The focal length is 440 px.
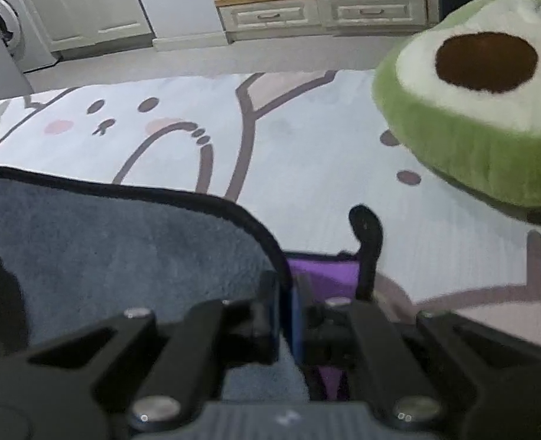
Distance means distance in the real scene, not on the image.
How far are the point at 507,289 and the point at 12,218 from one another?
30.3 centimetres

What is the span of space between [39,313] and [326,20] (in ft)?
6.287

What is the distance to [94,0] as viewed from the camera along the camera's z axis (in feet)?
6.966

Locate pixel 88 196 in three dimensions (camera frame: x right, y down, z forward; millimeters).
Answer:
(-93, -11, 212)

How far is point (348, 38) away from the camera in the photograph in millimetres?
1859

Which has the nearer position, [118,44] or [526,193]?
[526,193]

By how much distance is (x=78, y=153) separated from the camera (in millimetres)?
429

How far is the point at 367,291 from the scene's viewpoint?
0.250m

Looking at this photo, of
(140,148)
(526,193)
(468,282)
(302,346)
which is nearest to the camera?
(302,346)

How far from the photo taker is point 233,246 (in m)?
0.169

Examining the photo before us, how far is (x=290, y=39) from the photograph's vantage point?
1976 mm

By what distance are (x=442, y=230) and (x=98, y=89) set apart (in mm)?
446

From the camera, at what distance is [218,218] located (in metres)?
0.171

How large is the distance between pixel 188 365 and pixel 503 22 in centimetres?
28.8

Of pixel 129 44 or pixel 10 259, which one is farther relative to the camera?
pixel 129 44

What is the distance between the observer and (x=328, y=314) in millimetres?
102

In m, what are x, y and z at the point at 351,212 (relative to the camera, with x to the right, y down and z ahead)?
(0.055, -0.005, 0.293)

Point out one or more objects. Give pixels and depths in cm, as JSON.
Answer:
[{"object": "green avocado plush", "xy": [500, 111], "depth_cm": 21.1}]
